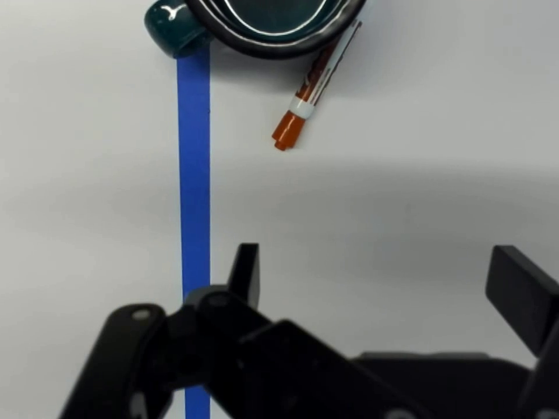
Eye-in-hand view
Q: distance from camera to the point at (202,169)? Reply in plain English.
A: Somewhere near 33.5 centimetres.
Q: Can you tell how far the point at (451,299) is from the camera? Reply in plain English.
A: Around 37.7 centimetres.
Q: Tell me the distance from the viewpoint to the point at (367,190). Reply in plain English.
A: Roughly 34.3 centimetres from the viewpoint.
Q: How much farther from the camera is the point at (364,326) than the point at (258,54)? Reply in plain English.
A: About 15.9 centimetres further away.
